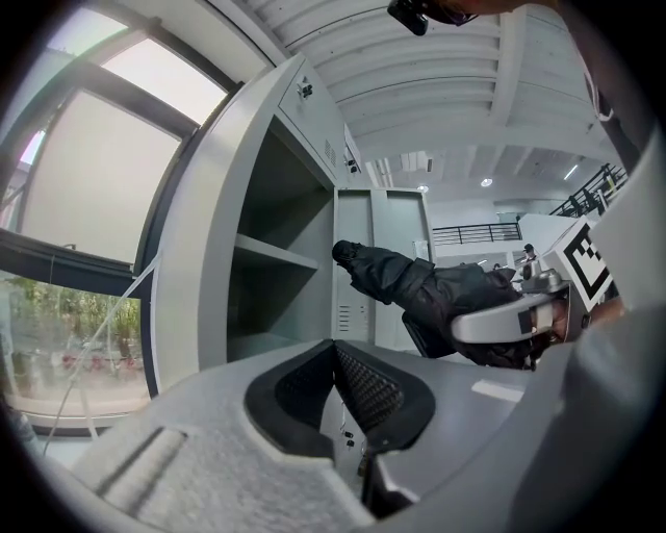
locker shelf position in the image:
(276, 254)
